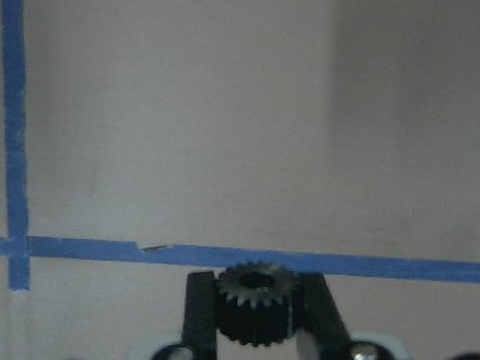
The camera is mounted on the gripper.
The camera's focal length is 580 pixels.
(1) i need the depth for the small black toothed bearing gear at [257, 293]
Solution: Estimated at 142 millimeters.
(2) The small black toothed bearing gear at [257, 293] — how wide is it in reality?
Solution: It's about 20 millimeters across.
